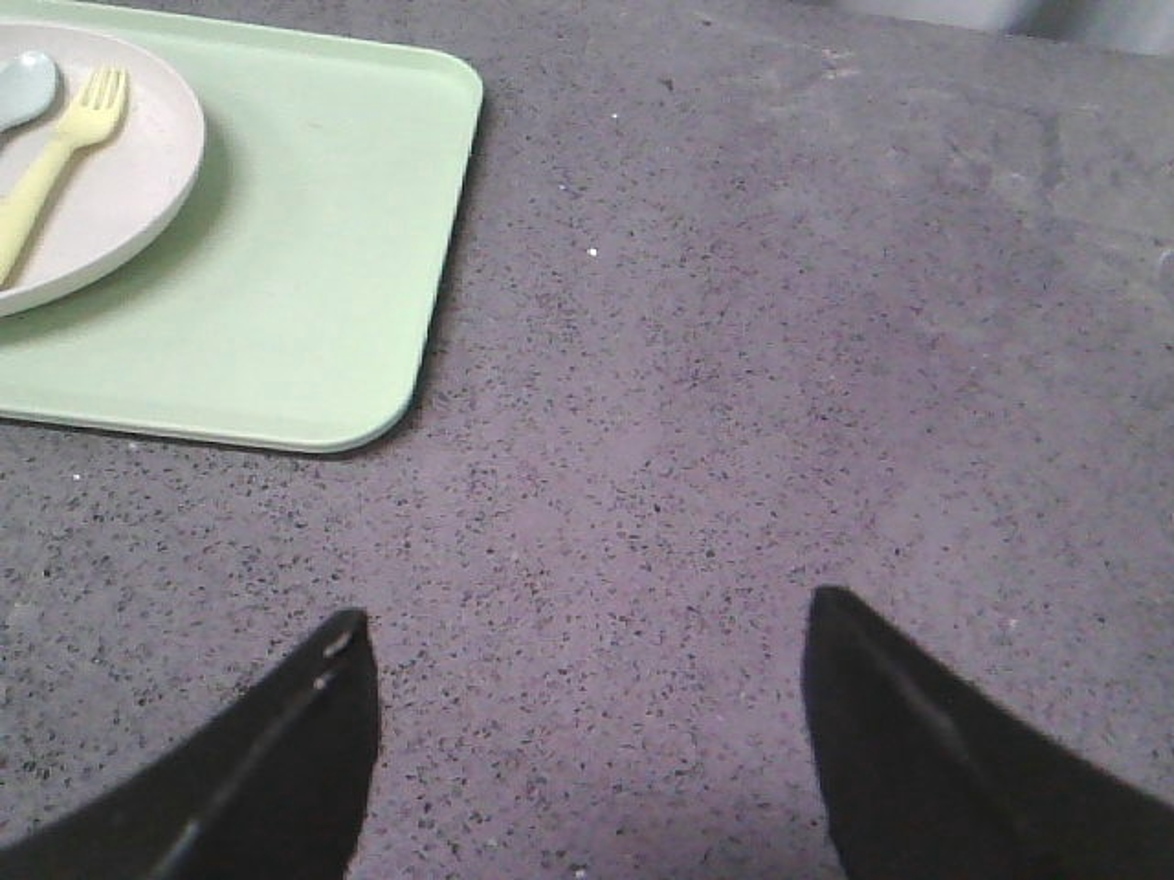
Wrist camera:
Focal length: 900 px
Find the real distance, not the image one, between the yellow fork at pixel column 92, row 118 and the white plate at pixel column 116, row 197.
5.8 cm
